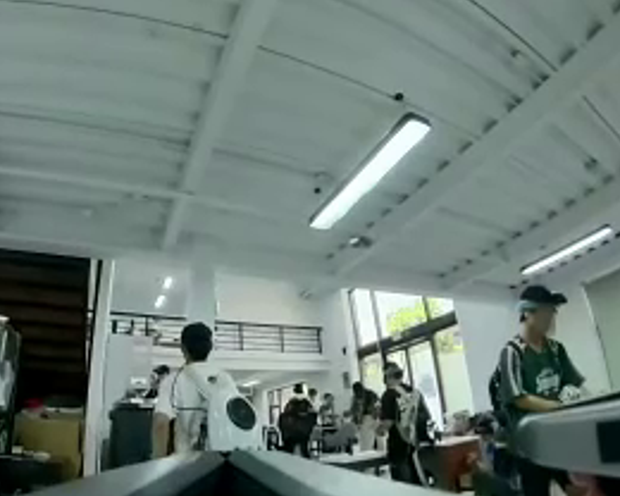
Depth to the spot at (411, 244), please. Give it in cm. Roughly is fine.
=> The spot at (411, 244) sits about 383 cm away.
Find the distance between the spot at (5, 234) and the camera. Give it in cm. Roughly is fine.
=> I'd estimate 224 cm.
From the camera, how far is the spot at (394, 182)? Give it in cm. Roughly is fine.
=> 290 cm, roughly.
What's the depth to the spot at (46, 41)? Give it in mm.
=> Roughly 1328 mm.
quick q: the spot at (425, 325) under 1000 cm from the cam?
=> Yep
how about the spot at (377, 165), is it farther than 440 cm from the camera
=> Nope
